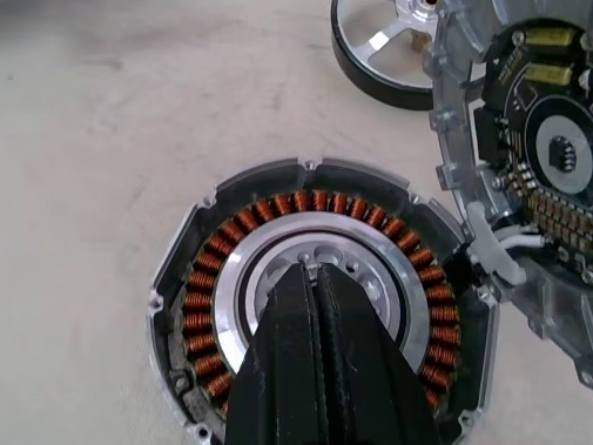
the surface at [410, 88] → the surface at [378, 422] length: 0.15 m.
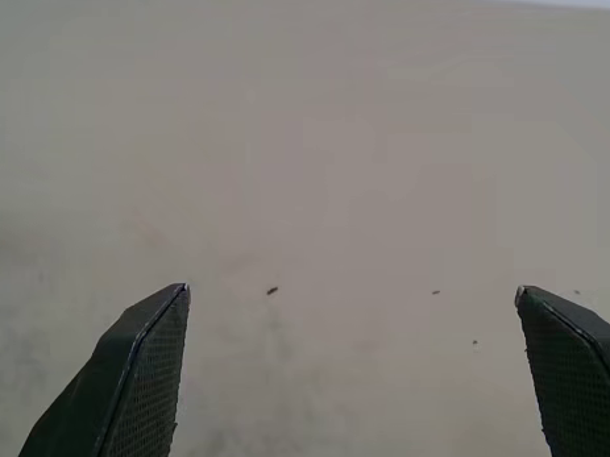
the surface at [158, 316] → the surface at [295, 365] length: 0.11 m.
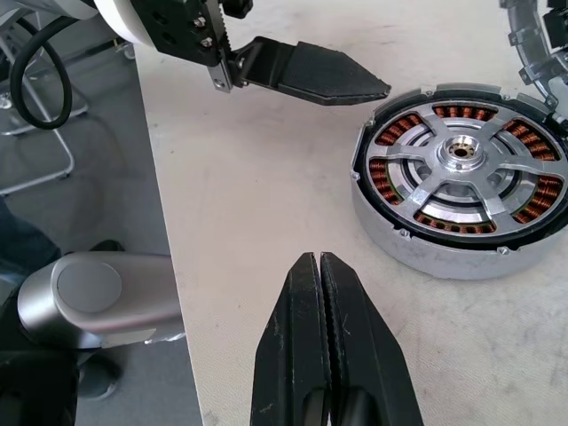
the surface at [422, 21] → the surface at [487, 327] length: 0.21 m.
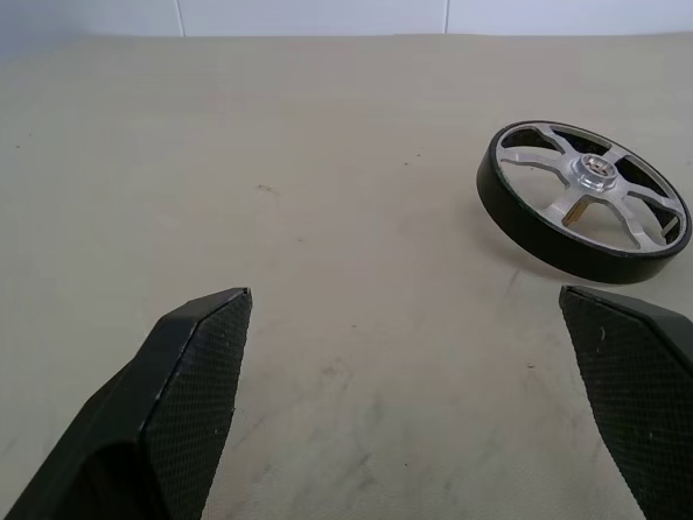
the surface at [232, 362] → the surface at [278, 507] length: 0.05 m.
